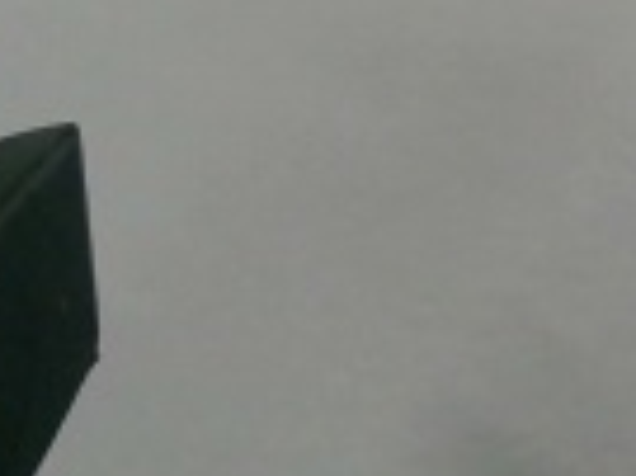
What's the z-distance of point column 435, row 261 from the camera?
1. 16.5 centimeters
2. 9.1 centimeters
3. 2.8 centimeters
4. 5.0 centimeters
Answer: 1
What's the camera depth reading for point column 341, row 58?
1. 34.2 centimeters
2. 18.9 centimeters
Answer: 2
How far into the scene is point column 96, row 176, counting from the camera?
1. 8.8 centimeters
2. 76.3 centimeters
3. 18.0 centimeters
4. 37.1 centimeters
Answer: 3
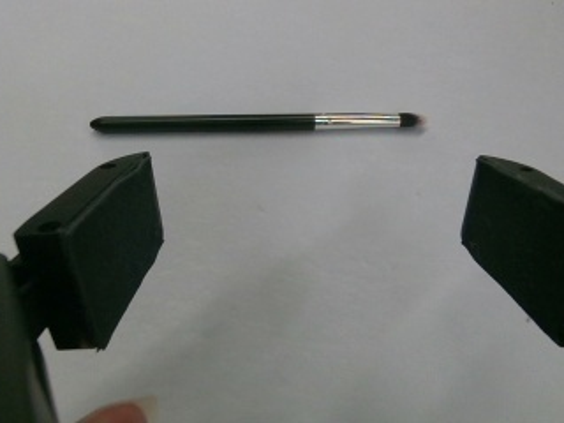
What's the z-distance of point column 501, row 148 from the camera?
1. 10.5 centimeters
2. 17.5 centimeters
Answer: 2
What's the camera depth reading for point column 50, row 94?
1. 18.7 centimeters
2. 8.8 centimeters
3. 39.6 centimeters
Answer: 1
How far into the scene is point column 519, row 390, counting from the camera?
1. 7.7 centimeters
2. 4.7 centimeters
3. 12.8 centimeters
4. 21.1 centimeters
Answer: 3
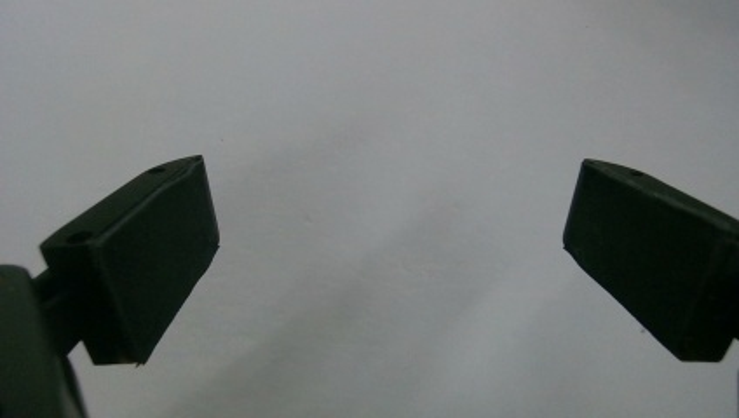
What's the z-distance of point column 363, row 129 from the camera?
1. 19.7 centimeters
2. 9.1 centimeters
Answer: 1
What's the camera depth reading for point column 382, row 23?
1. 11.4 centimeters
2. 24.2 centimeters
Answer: 2
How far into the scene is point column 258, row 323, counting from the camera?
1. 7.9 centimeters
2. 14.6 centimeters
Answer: 2
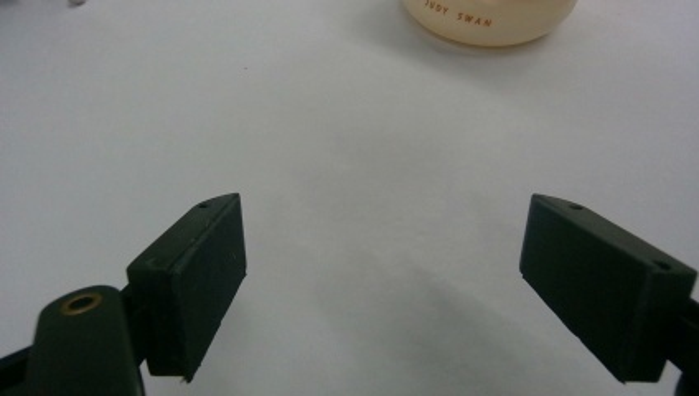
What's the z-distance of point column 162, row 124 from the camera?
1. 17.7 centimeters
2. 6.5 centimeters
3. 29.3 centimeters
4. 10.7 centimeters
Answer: 1
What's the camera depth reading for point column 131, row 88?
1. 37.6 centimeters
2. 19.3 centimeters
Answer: 2
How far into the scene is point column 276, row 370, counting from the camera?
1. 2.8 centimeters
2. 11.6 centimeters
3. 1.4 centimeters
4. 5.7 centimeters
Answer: 2
